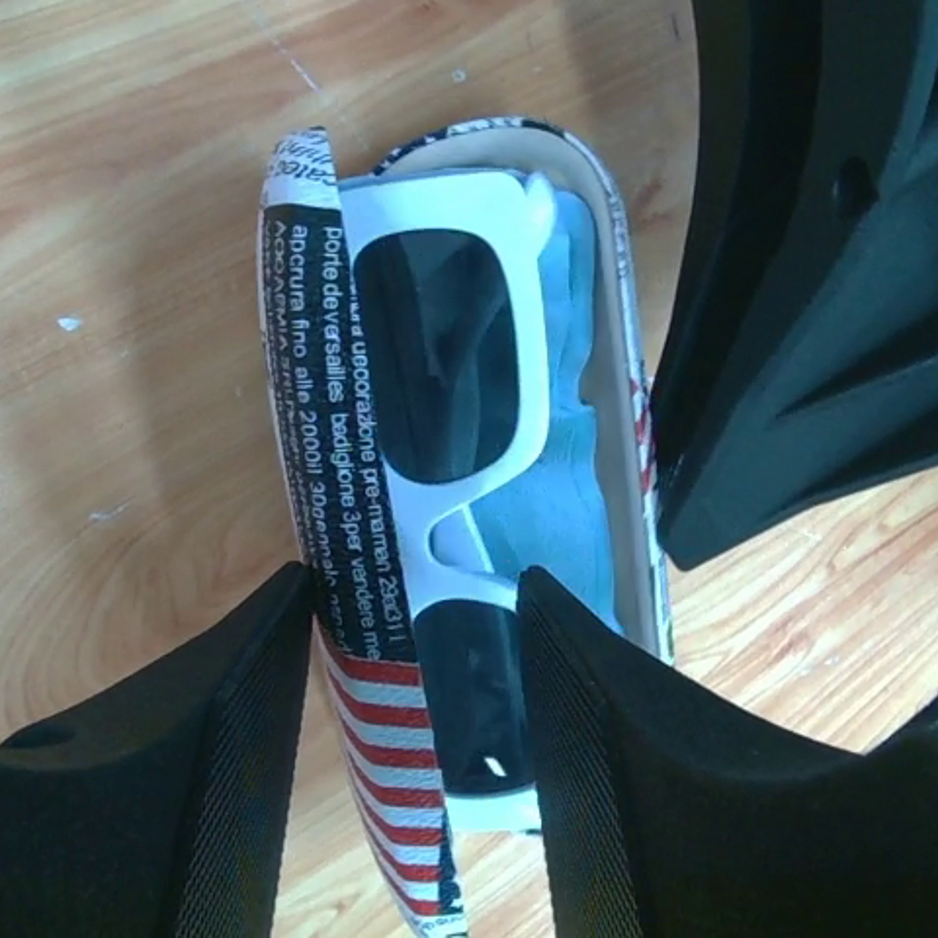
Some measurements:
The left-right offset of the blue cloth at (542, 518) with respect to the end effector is 2.4 cm to the right.
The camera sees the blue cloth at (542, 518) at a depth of 16.0 cm.
